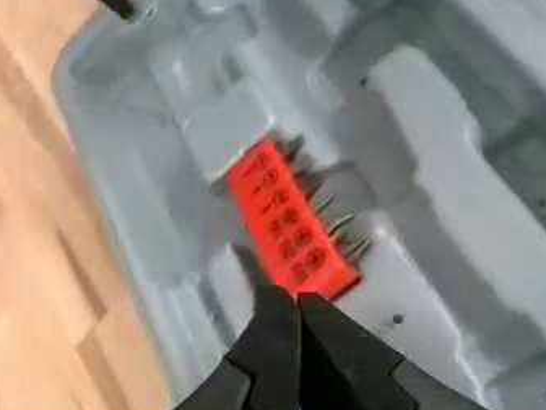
Please identify which of the red rectangular bit holder located at x=288, y=222 and the point at x=281, y=7 is nearest the camera.
Answer:
red rectangular bit holder located at x=288, y=222
Please identify which of the point at x=103, y=368 and the point at x=527, y=148 is nearest the camera.
Answer:
point at x=527, y=148
Please identify which of the point at x=369, y=140 and the point at x=259, y=379 is nearest the camera.
Answer:
point at x=259, y=379
Please identify which of the point at x=12, y=316 and the point at x=381, y=39 is nearest the camera.
Answer:
point at x=381, y=39
What distance separates the point at x=12, y=316 from the red rectangular bit holder located at x=288, y=222? (in centimeters) Number only.
Answer:
13.2
I want to know how far the point at x=281, y=7 is from the point at x=527, y=148. (in centimeters) Number only.
Answer:
9.4
Now find how far the point at x=381, y=39 is from the point at x=103, y=368. (in centimeters) Number only.
Answer:
14.2
